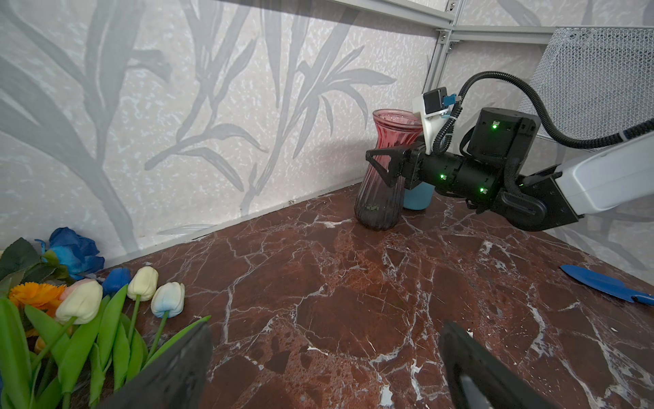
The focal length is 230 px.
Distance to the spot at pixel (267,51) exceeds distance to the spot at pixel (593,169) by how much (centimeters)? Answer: 17.4
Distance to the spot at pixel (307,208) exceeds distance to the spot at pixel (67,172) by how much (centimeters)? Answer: 22.1
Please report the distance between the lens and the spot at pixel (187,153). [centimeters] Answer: 40.4
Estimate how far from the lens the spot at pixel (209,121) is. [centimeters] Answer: 40.4
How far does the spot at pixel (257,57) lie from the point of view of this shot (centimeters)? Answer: 40.4
